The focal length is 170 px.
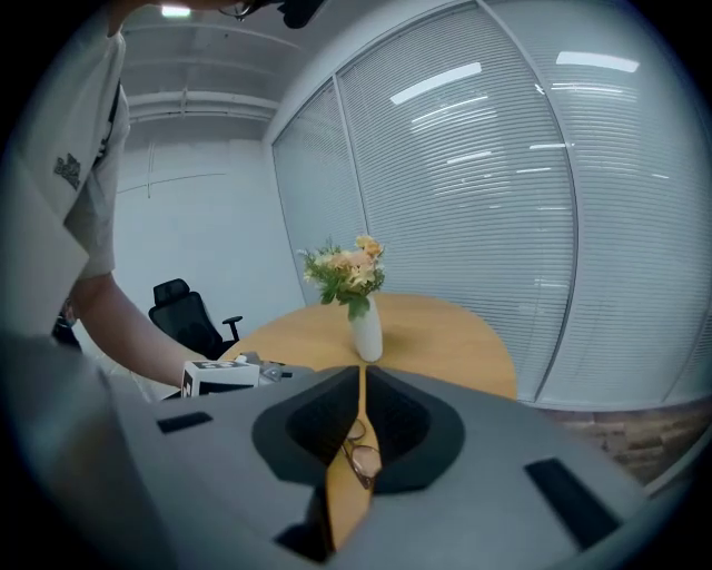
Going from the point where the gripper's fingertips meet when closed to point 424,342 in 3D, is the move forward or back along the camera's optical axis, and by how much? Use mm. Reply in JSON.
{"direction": "forward", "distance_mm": 350}

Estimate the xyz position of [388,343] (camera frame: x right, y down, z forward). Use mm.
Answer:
(88, 182, 484)

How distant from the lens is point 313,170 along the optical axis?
1199mm

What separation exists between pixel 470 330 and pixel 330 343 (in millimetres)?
448

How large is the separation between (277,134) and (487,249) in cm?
213.2

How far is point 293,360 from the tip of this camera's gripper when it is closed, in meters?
0.461

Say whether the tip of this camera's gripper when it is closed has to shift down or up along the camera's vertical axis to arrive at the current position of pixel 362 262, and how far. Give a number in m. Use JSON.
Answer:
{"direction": "up", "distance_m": 0.097}

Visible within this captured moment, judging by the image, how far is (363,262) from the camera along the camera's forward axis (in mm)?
353

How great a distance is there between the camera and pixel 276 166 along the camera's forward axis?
1.527 metres

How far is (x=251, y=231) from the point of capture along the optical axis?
5.186ft

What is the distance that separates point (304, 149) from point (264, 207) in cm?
79.9

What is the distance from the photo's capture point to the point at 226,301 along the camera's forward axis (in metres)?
1.451

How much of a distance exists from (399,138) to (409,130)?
0.224 feet

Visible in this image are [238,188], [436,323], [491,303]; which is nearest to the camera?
[436,323]

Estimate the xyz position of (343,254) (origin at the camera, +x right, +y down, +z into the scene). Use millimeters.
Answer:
(-36, -63, 364)

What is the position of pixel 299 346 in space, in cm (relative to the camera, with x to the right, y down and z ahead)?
(-20.9, 22.3, 54.9)

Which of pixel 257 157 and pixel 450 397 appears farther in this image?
pixel 257 157

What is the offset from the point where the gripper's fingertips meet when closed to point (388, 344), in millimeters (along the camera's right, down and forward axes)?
(94, 131, 375)

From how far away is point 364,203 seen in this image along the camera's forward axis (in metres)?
0.996

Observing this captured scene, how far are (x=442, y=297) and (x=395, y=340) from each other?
513 mm

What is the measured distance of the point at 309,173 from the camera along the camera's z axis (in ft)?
4.038

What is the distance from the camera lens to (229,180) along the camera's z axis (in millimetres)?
1389

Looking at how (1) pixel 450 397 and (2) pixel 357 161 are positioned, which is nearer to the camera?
(1) pixel 450 397

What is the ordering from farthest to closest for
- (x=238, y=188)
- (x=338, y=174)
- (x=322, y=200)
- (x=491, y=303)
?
(x=238, y=188), (x=322, y=200), (x=338, y=174), (x=491, y=303)

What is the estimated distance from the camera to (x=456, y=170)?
2.038ft

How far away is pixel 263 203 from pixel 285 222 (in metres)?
0.349

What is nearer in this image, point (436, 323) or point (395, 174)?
point (436, 323)
